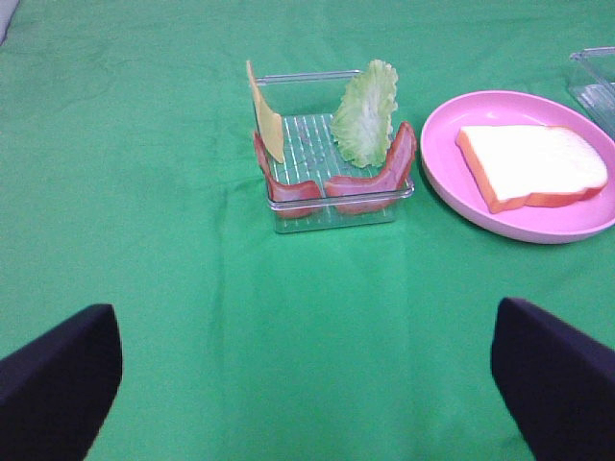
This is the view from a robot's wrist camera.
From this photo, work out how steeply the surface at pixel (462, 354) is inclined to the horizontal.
0 degrees
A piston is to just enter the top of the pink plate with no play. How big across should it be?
19.6 cm
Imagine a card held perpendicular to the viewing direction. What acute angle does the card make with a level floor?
37 degrees
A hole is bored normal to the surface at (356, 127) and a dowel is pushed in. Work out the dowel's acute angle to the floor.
22 degrees
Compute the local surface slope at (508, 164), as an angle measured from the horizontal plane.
0 degrees
